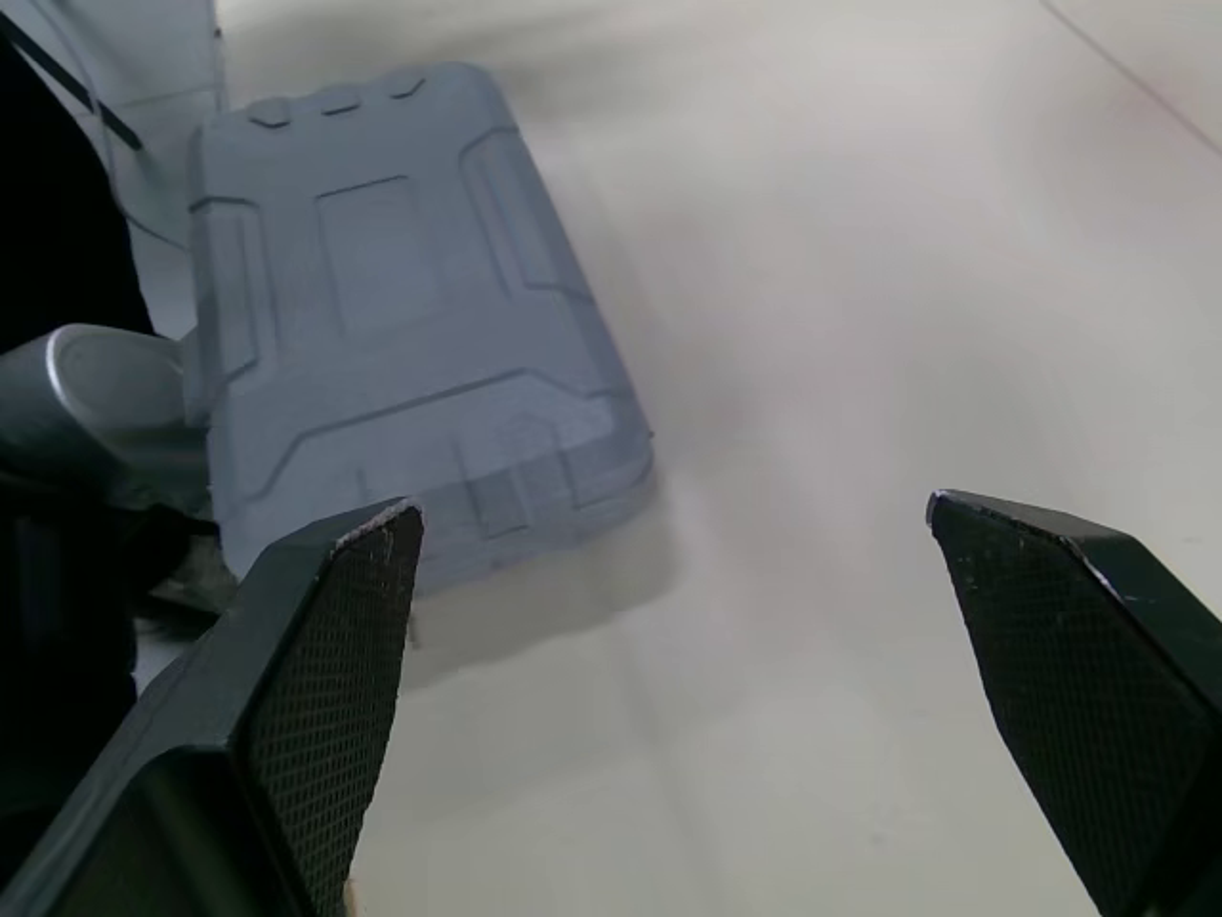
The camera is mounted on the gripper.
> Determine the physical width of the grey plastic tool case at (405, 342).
12.4 centimetres
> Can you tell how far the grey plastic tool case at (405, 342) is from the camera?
21.8 centimetres
